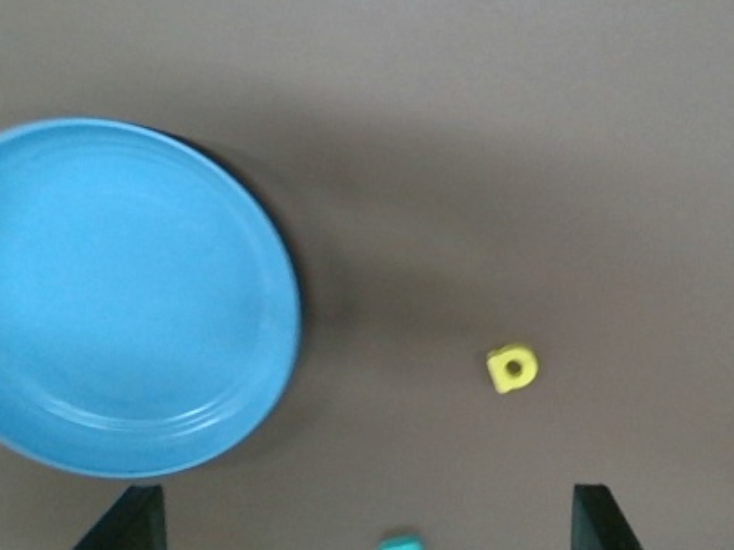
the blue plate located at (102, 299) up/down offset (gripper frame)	up: 8 mm
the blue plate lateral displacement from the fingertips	left: 160 mm
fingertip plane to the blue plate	218 mm
